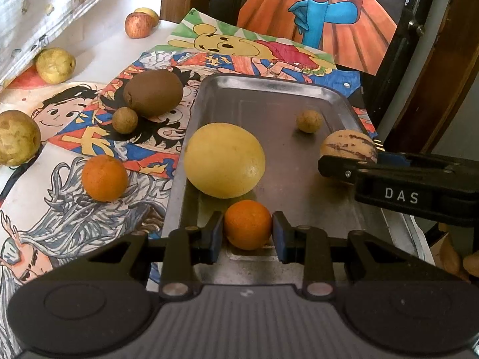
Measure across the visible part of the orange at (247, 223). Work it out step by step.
True size ≈ 3.1 cm
Endpoints: (247, 199), (247, 250)
Apparent size = 250 - 199 = 51 px
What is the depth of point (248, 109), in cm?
29.6
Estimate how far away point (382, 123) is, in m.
1.030
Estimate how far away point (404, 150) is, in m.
0.847
